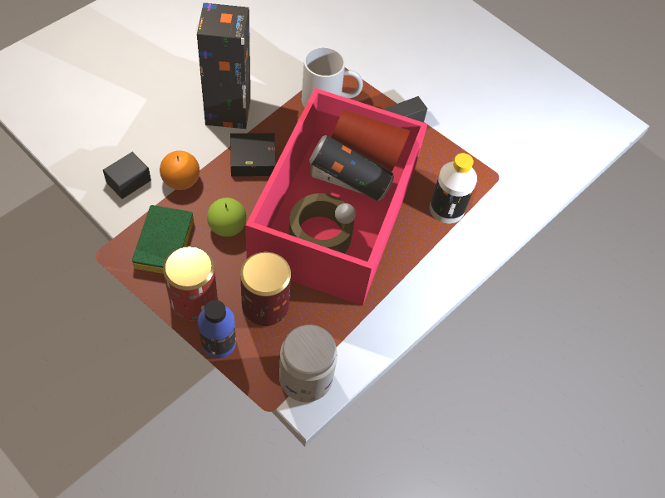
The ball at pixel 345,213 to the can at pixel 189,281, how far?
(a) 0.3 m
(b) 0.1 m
(a)
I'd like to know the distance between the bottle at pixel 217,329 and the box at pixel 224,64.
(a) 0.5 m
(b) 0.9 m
(a)
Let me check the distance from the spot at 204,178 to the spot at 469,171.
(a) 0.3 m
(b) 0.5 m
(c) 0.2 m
(b)
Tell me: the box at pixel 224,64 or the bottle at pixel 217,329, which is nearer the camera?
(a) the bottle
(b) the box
(a)
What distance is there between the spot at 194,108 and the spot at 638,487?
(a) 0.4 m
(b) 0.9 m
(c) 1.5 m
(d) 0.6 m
(c)
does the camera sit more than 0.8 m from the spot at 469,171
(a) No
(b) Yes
(b)
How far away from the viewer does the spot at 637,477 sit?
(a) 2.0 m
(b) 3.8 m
(a)
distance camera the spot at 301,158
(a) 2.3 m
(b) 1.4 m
(b)
